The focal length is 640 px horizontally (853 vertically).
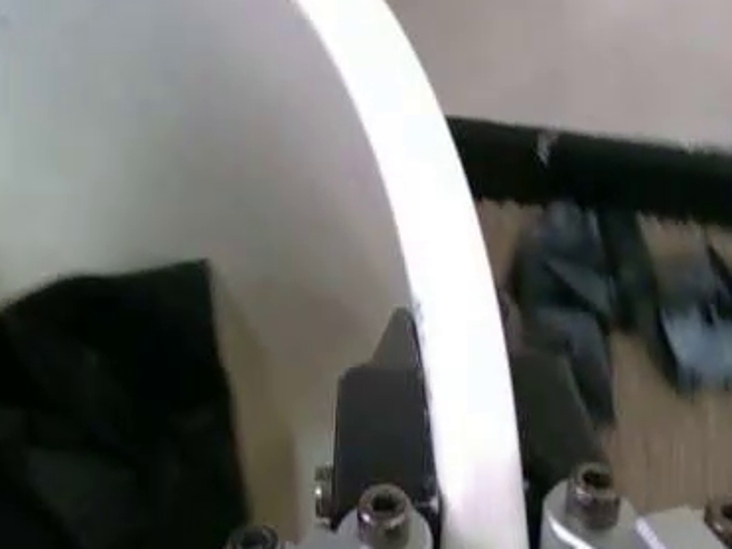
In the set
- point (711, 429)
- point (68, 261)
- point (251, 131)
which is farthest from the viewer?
point (711, 429)

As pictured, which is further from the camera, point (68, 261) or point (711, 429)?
point (711, 429)

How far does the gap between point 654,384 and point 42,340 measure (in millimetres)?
329

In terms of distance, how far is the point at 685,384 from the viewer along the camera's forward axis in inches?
14.83

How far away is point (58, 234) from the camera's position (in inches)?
8.33

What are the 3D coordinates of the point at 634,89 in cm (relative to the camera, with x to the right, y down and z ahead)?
(14.7, -7.5, 35.8)

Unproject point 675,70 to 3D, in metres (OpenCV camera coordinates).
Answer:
(0.163, -0.080, 0.343)

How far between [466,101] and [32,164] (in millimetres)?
258

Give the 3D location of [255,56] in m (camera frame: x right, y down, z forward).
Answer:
(-0.027, -0.039, 0.160)

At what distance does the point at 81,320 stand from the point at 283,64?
4.39 inches

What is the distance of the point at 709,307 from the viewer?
14.83 inches

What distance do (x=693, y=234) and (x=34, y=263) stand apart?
375 millimetres

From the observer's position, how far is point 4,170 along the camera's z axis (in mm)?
199

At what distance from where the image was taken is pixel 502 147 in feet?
1.344

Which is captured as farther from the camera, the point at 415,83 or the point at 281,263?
the point at 281,263

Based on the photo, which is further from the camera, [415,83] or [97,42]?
[97,42]

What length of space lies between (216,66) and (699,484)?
0.323 m

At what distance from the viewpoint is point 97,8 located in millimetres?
174

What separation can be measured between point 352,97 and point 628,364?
1.037 ft

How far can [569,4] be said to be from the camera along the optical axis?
0.331m

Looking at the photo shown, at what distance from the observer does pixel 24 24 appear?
17.8 centimetres

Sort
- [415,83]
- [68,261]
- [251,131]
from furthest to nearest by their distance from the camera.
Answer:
[68,261]
[251,131]
[415,83]

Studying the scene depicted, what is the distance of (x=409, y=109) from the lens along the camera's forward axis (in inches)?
4.77
